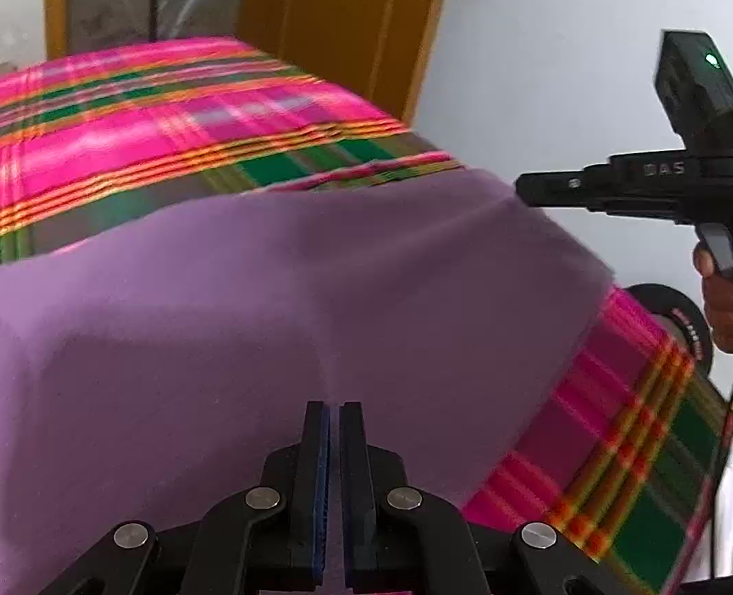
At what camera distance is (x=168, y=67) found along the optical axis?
0.400m

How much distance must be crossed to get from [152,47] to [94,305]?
53.7cm

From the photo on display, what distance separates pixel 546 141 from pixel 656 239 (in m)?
0.402

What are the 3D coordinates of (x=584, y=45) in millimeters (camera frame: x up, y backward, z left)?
(644, -849, -569)

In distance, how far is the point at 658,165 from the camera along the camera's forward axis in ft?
0.517

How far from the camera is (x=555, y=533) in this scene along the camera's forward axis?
63mm

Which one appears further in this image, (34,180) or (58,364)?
(34,180)

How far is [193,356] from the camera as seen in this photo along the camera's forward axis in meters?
0.132

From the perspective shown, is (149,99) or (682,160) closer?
(682,160)

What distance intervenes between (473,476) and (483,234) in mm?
140

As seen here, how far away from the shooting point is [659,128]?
31.29 inches

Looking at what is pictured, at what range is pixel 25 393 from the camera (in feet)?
0.337

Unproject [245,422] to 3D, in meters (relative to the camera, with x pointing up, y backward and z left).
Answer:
(-0.039, -0.124, 0.037)

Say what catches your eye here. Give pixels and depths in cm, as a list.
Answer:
- bed [79, 140]: 25.3 cm

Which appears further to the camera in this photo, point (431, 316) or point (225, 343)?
point (431, 316)

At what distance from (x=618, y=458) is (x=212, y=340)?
0.573 feet

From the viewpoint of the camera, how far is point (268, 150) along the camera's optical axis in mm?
279

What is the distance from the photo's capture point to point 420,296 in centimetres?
18.6
